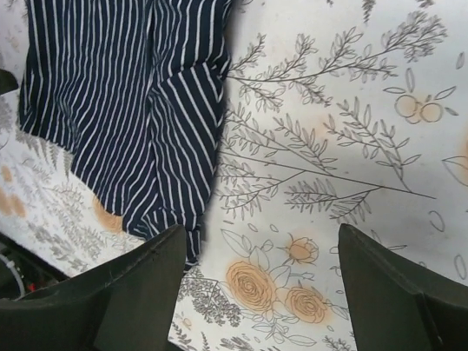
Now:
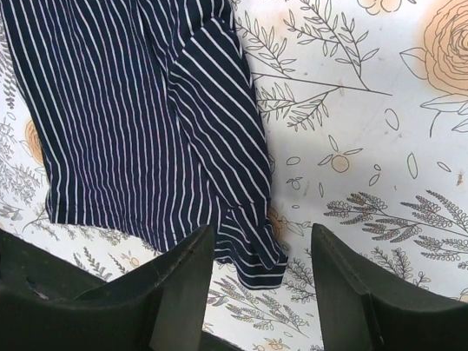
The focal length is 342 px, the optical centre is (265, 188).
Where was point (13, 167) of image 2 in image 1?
[82, 228]
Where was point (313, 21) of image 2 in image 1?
[353, 126]
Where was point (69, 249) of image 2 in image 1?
hidden
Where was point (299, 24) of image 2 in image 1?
[339, 128]
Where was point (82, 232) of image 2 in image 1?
hidden
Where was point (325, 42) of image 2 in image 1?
[365, 145]
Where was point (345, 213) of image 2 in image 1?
hidden
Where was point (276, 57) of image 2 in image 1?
[317, 156]
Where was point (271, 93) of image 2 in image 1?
[313, 187]
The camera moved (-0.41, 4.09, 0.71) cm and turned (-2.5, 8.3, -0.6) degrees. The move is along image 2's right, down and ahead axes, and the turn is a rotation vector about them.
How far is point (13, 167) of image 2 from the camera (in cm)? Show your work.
Same point in image 1: (82, 228)
Lens distortion: small
Without the rotation = (82, 228) rotated by (2.5, -8.3, 0.6) degrees = (13, 214)
Shift in y = 214 − 167 = 47 px
Pixels from centre = 214 − 188 = 26 px
Depth = (focal length × move down − pixels from centre × move ahead) ÷ shift = (342 × 4.09 − 26 × 0.71) ÷ 47 = (1398.78 − 18.46) ÷ 47 = 1380.32 ÷ 47 = 29.4 cm
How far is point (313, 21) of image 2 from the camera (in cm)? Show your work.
Same point in image 1: (353, 126)
Lens distortion: small
Without the rotation = (353, 126) rotated by (2.5, -8.3, 0.6) degrees = (303, 113)
Shift in y = 113 − 21 = 92 px
Pixels from centre = 113 − 188 = -75 px
Depth = (focal length × move down − pixels from centre × move ahead) ÷ shift = (342 × 4.09 − (-75) × 0.71) ÷ 92 = (1398.78 − (-53.25)) ÷ 92 = 1452.03 ÷ 92 = 15.8 cm
